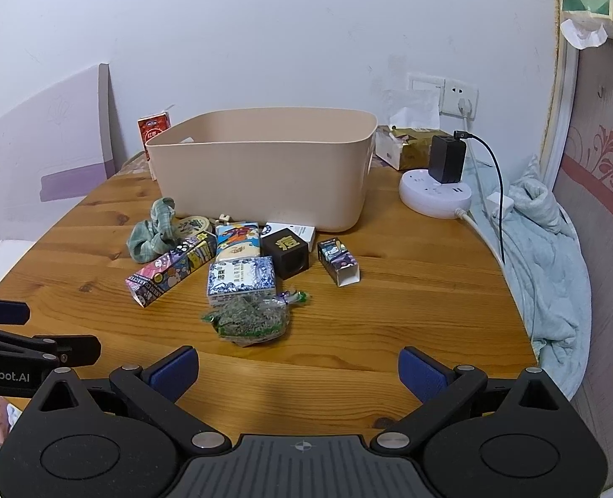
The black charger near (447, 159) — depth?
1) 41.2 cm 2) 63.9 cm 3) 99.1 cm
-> 1) 41.2 cm
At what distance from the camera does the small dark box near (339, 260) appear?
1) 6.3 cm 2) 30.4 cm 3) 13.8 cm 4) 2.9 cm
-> 2) 30.4 cm
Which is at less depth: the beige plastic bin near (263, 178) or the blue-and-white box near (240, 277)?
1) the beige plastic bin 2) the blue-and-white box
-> 2) the blue-and-white box
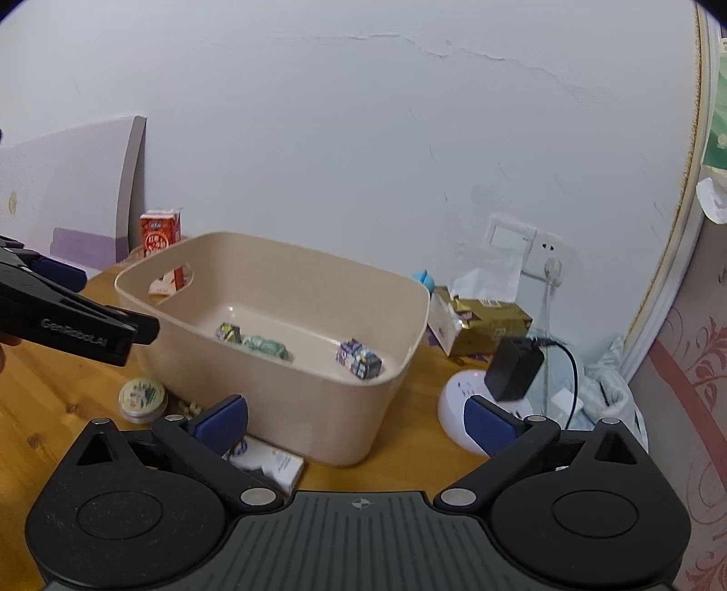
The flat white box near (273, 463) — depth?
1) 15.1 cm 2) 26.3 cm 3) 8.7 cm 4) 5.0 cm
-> 2) 26.3 cm
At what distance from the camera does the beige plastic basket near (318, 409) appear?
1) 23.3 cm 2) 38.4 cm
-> 1) 23.3 cm
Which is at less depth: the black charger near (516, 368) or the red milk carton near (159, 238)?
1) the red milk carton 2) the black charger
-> 2) the black charger
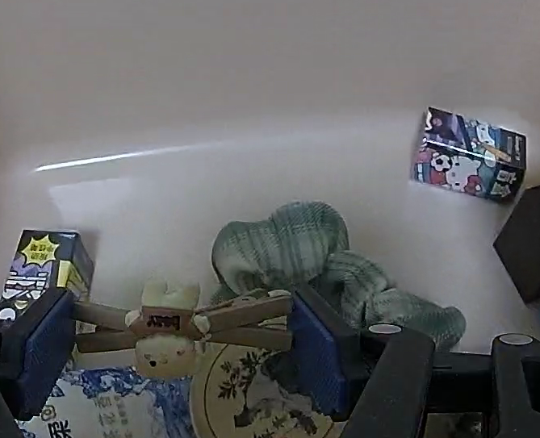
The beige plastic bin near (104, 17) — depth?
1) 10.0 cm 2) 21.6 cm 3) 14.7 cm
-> 2) 21.6 cm
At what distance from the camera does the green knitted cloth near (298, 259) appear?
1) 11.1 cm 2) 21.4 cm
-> 2) 21.4 cm
